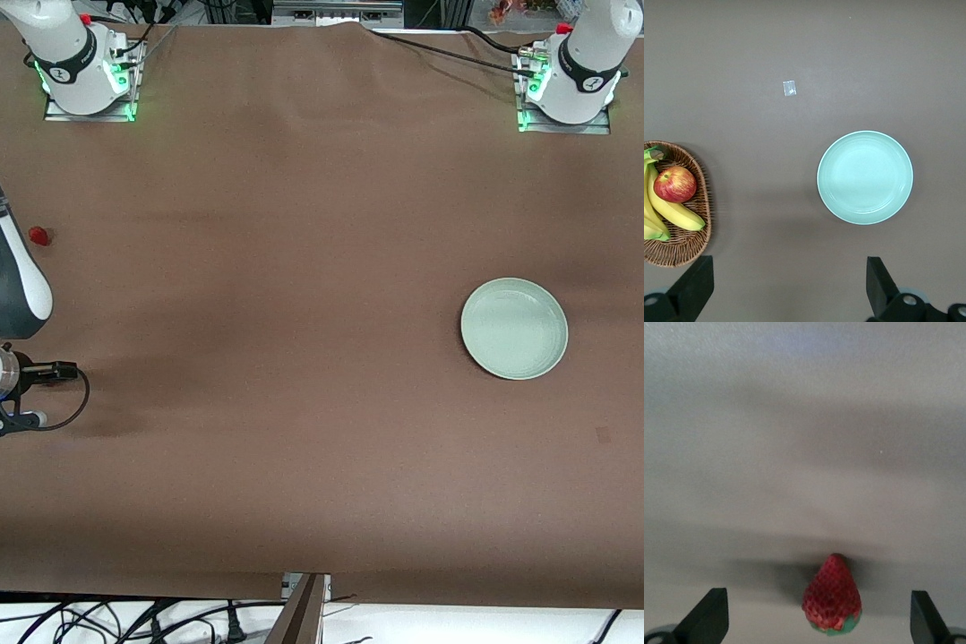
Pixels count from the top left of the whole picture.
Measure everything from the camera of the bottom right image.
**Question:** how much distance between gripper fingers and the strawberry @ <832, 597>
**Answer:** 0.012 m.

